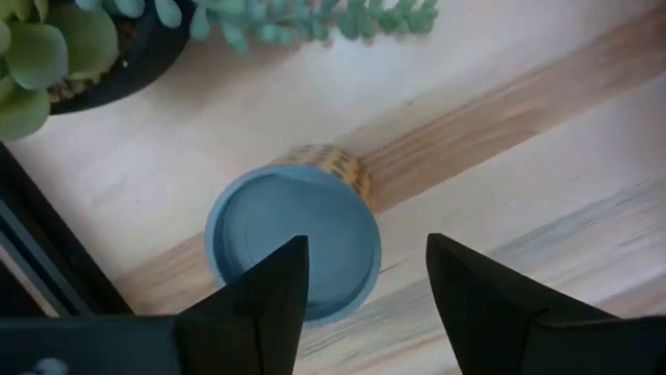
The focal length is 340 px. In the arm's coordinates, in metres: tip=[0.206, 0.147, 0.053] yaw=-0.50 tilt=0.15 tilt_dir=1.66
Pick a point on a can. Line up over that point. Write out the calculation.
Can: pixel (333, 229)
Spot straight below the gripper: (367, 239)
Offset right in the picture ≈ -0.012 m
Offset up in the picture ≈ 0.001 m
Picture right, in the arm's axes = (cos(yaw), sin(yaw)) = (cos(-0.50), sin(-0.50)) = (0.878, -0.479)
Picture up, in the arm's axes = (-sin(yaw), cos(yaw)) = (0.479, 0.878)
Move = offset right × picture right + offset up × picture up = -0.012 × (0.878, -0.479) + 0.001 × (0.479, 0.878) = (-0.010, 0.007) m
Goal = tip + move = (0.206, 0.147) + (-0.010, 0.007) = (0.196, 0.154) m
Distance to move = √((-0.010)² + 0.007²) = 0.012 m
Already lined up (within 0.02 m)? 0.012 < 0.02, so yes
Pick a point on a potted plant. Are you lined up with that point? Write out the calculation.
Potted plant: pixel (62, 52)
Spot straight below the gripper: (367, 239)
Offset right in the picture ≈ -0.094 m
Offset up in the picture ≈ 0.062 m
Picture right, in the arm's axes = (cos(yaw), sin(yaw)) = (cos(-0.50), sin(-0.50)) = (0.878, -0.479)
Picture up, in the arm's axes = (-sin(yaw), cos(yaw)) = (0.479, 0.878)
Move = offset right × picture right + offset up × picture up = -0.094 × (0.878, -0.479) + 0.062 × (0.479, 0.878) = (-0.053, 0.099) m
Goal = tip + move = (0.206, 0.147) + (-0.053, 0.099) = (0.153, 0.246) m
Distance to move = √((-0.053)² + 0.099²) = 0.112 m
Lined up (within 0.02 m)? 0.112 ≥ 0.02, so no
